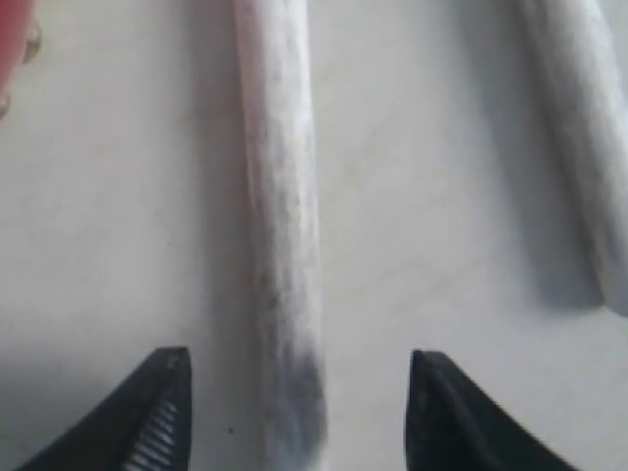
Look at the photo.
1. Give a pixel on a stick, and its distance along the optical axis in millimetres.
(278, 200), 134 mm
2. I need the actual distance from pixel (444, 209) to pixel (74, 192), not the on-screen one. Tell me briefly.
Close to 77 mm.
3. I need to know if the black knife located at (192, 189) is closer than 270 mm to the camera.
There isn't a black knife in this view.
